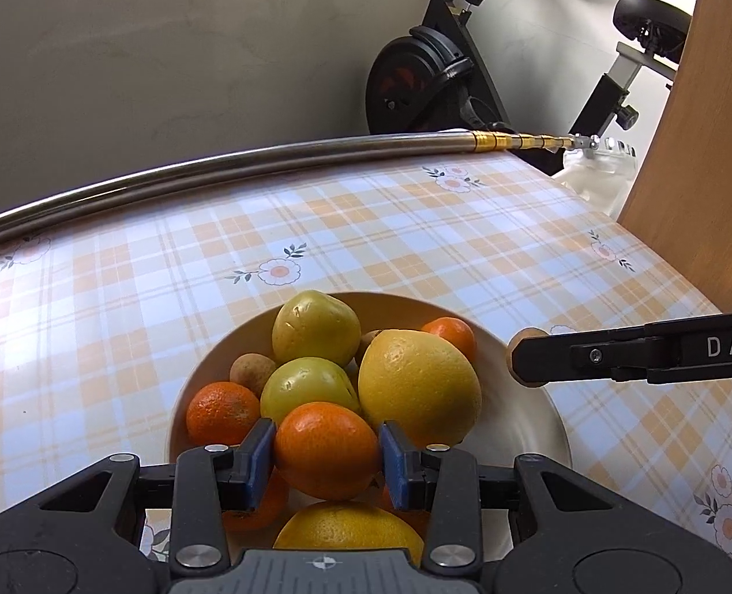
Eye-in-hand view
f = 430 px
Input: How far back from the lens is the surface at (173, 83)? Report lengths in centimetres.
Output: 111.6 cm.
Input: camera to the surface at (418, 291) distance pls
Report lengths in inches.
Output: 12.2 in.
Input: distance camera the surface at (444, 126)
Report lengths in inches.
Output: 45.4 in.
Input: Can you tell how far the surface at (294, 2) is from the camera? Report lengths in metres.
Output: 1.138 m.
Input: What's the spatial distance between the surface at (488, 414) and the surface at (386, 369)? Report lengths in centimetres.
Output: 8.2 cm.
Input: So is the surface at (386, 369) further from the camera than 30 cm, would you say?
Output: No.
